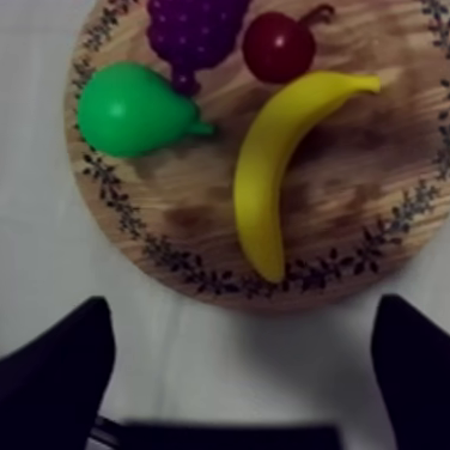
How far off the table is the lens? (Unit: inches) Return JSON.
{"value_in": 12.4}
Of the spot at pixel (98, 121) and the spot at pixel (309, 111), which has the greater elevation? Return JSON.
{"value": "spot at pixel (98, 121)"}
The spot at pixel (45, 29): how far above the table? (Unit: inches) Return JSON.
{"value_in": 0.0}
